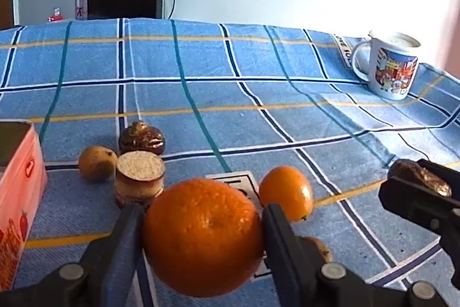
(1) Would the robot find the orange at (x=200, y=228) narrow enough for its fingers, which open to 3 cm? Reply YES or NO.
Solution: NO
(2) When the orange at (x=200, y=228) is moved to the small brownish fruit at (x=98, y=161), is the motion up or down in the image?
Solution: Up
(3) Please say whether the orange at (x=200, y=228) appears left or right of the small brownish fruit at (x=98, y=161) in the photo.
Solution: Right
